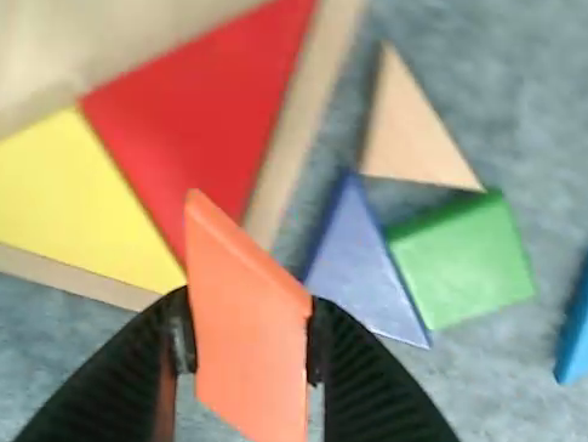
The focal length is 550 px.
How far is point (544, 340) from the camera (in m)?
0.182
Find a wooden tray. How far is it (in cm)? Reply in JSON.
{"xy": [5, 13], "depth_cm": 14.1}
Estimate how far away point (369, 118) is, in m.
0.150
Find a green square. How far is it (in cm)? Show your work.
Position in the image: (460, 256)
Edges: (405, 280), (519, 239)
Size in the image = √((519 − 405)² + (280 − 239)²) = 121 px
Physical size ≈ 3.4 cm
Distance = focal length × physical size / size in the image = 550 × 3.4 / 121 = 15.5 cm
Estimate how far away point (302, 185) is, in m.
0.161
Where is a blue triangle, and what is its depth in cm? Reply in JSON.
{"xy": [352, 271], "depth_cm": 16.2}
